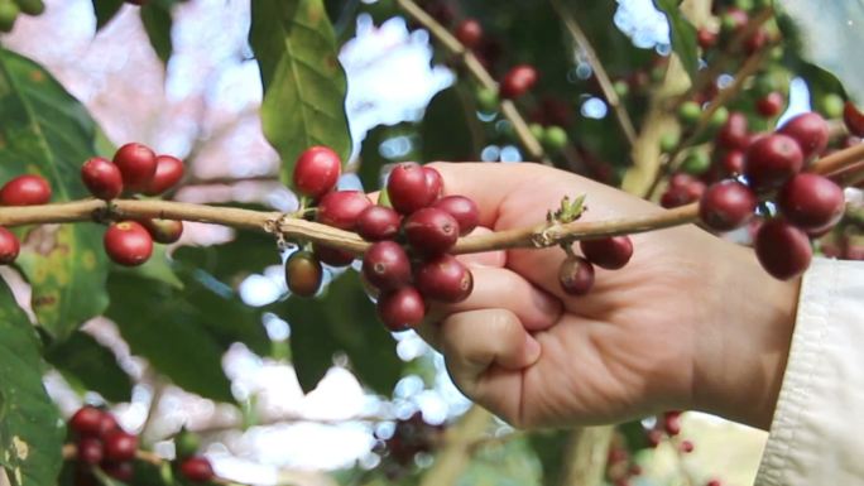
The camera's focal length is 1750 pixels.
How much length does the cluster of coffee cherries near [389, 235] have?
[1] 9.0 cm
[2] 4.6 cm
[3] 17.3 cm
2
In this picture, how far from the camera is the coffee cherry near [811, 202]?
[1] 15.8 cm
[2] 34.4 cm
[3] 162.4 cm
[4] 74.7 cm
2
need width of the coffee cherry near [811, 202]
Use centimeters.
1.3 cm.
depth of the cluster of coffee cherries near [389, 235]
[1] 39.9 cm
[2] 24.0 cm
1
